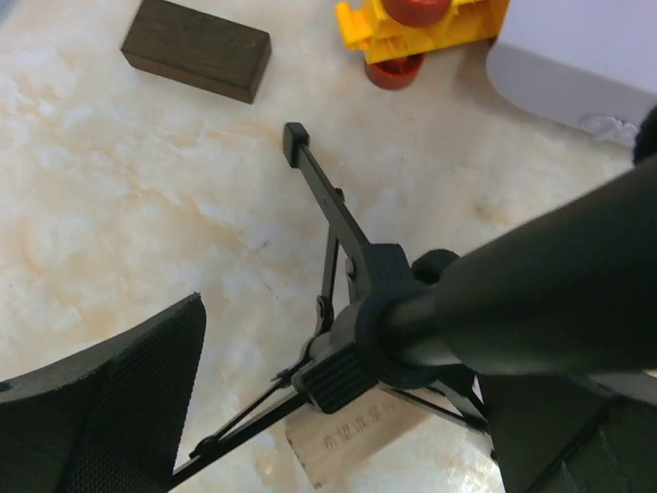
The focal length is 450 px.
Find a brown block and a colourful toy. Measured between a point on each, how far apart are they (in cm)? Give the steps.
Brown block: at (191, 46), depth ≈ 19.3 cm
Colourful toy: at (396, 30), depth ≈ 17.6 cm
Gap across the image ≈ 8.8 cm
Depth gap = 19.3 − 17.6 = 1.7 cm
Distance = √(gap across the image² + depth gap²) = √(8.8² + 1.7²) = 9.0 cm
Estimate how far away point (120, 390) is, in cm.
8.9
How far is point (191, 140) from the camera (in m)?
0.20
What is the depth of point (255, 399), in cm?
18.5
